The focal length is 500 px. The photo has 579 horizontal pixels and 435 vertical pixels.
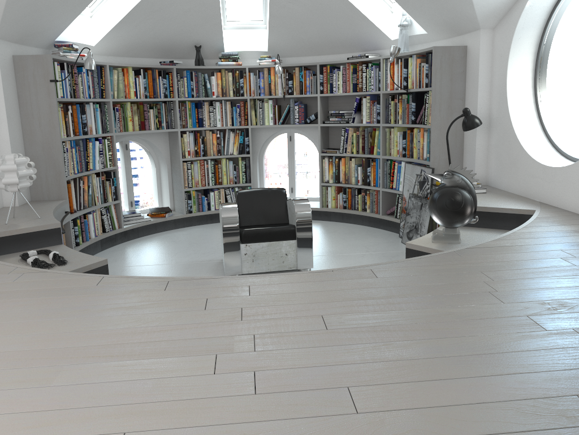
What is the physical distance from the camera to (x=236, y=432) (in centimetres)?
129

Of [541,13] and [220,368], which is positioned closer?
[220,368]

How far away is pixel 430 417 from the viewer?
1.33 meters

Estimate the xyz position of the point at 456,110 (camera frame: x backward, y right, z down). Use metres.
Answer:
(-5.08, 1.69, -0.93)

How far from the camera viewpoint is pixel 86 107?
17.6 ft

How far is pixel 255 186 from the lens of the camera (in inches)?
282

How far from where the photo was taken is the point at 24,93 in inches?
184

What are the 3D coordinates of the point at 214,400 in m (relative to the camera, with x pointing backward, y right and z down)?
(-1.44, -0.22, 0.57)

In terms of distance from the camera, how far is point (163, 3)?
5.54 metres

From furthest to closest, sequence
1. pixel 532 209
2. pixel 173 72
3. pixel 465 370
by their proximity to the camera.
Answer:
pixel 173 72
pixel 532 209
pixel 465 370

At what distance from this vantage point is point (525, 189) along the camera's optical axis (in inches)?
169

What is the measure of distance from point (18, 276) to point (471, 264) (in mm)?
2333

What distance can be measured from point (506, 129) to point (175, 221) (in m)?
4.06

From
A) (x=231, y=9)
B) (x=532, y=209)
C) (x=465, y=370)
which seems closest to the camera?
(x=465, y=370)

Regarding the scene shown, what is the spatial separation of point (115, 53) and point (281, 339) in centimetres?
517

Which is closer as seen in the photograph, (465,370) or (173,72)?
(465,370)

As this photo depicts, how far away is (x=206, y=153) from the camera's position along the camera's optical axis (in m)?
6.59

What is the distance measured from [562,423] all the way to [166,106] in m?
5.76

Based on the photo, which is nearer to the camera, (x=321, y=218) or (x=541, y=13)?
(x=541, y=13)

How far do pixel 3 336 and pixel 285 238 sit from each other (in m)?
2.88

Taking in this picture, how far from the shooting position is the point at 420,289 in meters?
2.24

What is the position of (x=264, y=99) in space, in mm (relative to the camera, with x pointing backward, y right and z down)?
(-6656, -334, -1358)

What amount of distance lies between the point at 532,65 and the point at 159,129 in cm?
421
